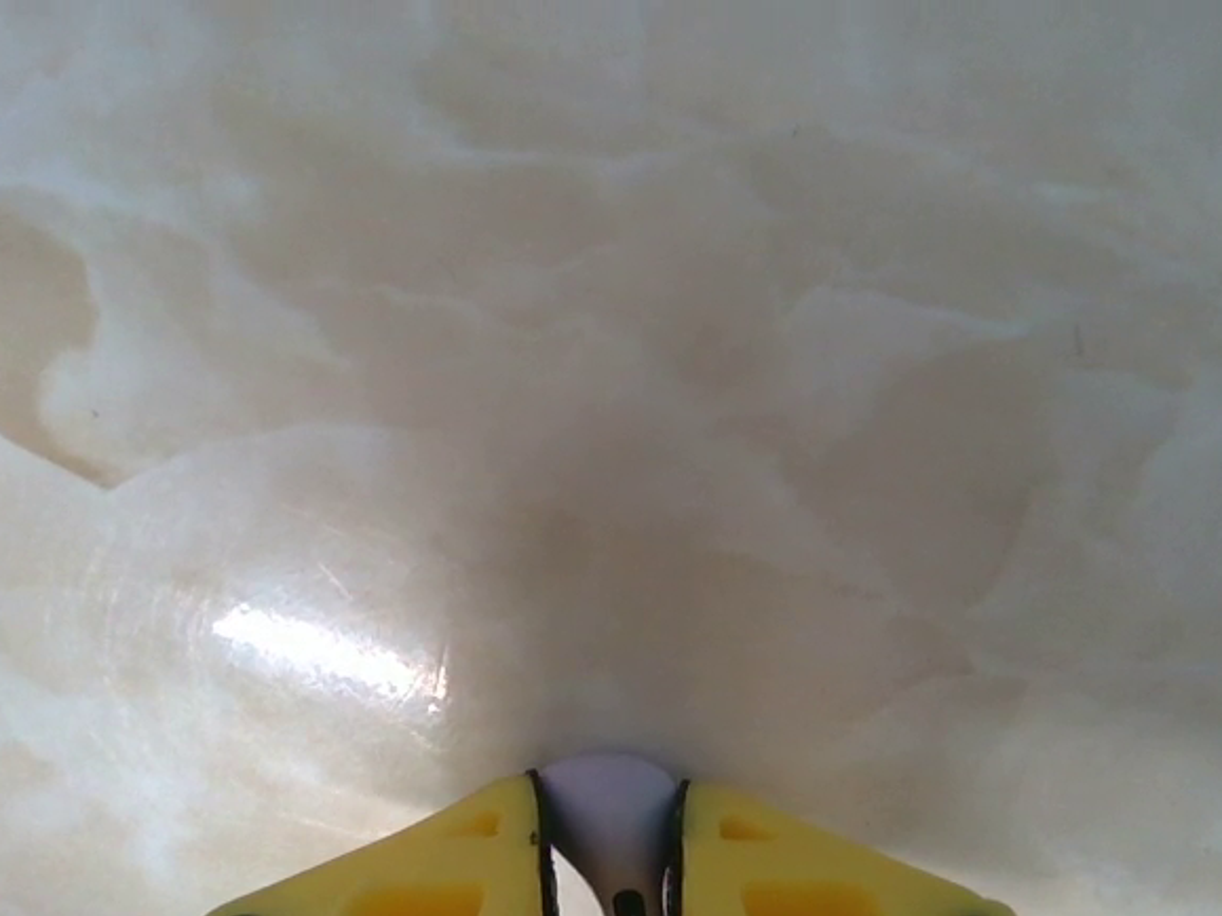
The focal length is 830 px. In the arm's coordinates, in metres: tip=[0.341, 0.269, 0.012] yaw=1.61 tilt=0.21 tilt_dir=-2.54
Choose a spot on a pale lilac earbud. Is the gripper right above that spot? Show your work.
Pale lilac earbud: pixel (606, 813)
Going straight down, the gripper lands at: (616, 829)
Error right in the image ≈ -0.001 m
Error up in the image ≈ 0.002 m
Image right, in the arm's axes = (cos(yaw), sin(yaw)) = (cos(1.61), sin(1.61)) = (-0.039, 0.999)
Image up, in the arm's axes = (-sin(yaw), cos(yaw)) = (-0.999, -0.039)
Move = error right × image right + error up × image up = -0.001 × (-0.039, 0.999) + 0.002 × (-0.999, -0.039) = (-0.002, -0.001) m
Goal = tip + move = (0.341, 0.269) + (-0.002, -0.001) = (0.339, 0.268) m
Distance to move = √((-0.002)² + (-0.001)²) = 0.002 m
Lined up (within 0.02 m)? 0.002 < 0.02, so yes
